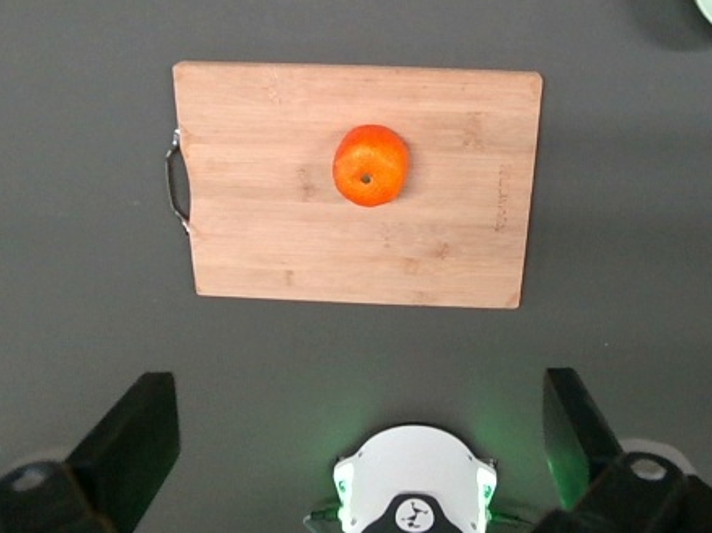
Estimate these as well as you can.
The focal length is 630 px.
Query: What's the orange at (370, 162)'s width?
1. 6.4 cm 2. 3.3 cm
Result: 1
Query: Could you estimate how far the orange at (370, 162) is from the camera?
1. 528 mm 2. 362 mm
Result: 1
